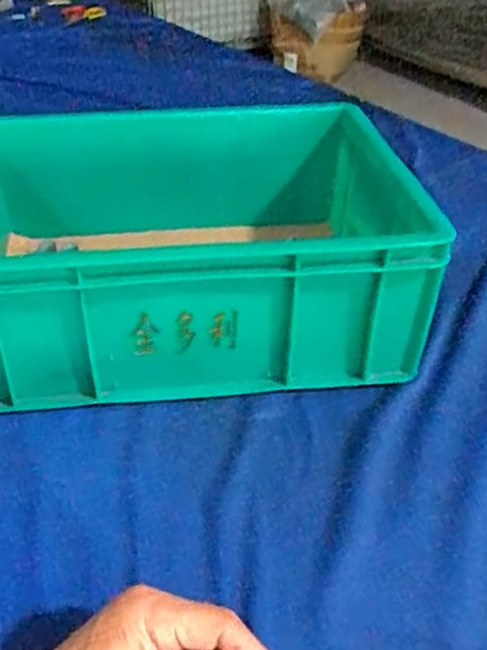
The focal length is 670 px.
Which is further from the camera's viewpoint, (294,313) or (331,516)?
(294,313)

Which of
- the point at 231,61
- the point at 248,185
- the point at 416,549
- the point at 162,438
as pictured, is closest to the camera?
the point at 416,549

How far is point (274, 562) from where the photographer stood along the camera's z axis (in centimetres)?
43.6

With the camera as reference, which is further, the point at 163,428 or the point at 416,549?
the point at 163,428

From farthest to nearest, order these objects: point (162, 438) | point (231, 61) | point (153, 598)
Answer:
point (231, 61) > point (162, 438) > point (153, 598)

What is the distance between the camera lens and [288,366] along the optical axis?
55.6 centimetres

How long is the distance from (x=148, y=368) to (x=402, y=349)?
0.702 feet

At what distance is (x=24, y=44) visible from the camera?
5.030 feet

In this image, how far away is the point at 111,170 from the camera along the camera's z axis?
0.714 metres

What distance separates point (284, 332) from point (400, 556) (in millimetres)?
188

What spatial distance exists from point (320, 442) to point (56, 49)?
1350 millimetres

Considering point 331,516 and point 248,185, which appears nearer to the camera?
point 331,516

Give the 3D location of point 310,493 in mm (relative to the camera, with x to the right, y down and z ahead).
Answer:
(49, 122, 482)

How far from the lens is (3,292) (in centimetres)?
47.4

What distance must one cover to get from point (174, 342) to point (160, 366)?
2.8cm

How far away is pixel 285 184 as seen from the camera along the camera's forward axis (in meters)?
0.758

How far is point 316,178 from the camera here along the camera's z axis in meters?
0.754

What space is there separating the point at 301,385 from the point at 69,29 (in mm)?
1334

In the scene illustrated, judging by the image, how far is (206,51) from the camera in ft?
4.952

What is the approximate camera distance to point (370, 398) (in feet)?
1.839

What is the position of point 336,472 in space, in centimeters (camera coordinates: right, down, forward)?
(7.0, 11.0, 49.8)

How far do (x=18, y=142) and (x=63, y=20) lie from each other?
43.39 inches

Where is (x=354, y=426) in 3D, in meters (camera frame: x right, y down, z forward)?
(0.089, 0.082, 0.535)
